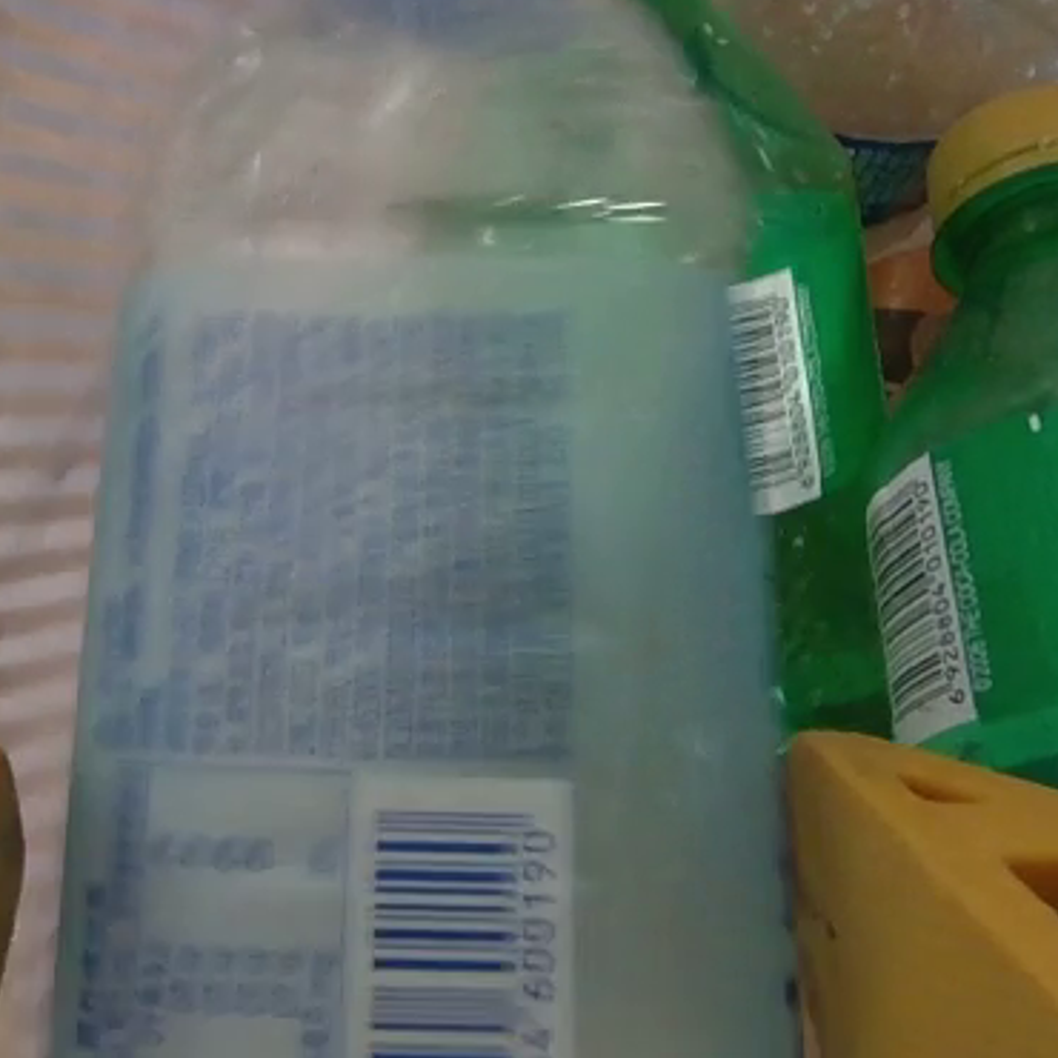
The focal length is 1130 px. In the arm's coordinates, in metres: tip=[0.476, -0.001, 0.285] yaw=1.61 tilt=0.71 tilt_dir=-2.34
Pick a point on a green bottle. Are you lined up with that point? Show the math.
Green bottle: pixel (807, 370)
Spot straight below the gripper: (396, 797)
Gap right in the picture ≈ 0.021 m
Gap up in the picture ≈ 0.038 m
Picture right, in the arm's axes = (cos(yaw), sin(yaw)) = (cos(1.61), sin(1.61)) = (-0.039, 0.999)
Picture up, in the arm's axes = (-sin(yaw), cos(yaw)) = (-0.999, -0.039)
Move = gap right · picture right + gap up · picture up = 0.021 · (-0.039, 0.999) + 0.038 · (-0.999, -0.039) = (-0.039, 0.019) m
Goal = tip + move = (0.476, -0.001) + (-0.039, 0.019) = (0.437, 0.018) m
Distance to move = √((-0.039)² + 0.019²) = 0.043 m
Lined up (within 0.02 m)? 0.043 ≥ 0.02, so no
